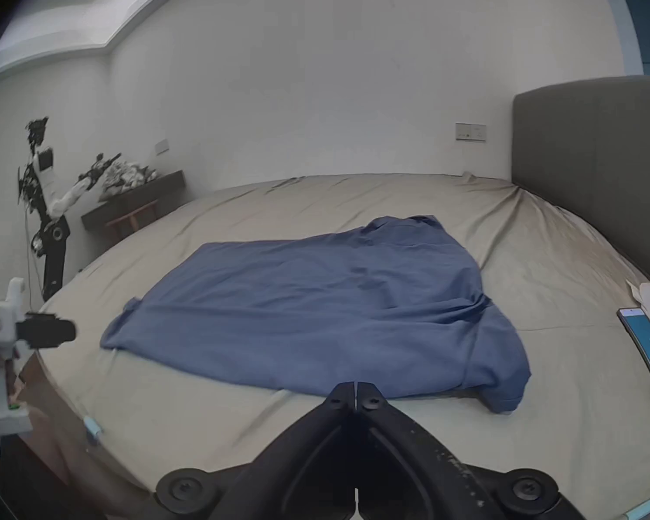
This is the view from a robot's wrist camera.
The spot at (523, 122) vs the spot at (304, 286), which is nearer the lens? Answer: The spot at (304, 286), by the look of it.
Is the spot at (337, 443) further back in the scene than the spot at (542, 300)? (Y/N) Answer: N
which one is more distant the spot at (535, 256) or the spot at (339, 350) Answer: It's the spot at (535, 256).
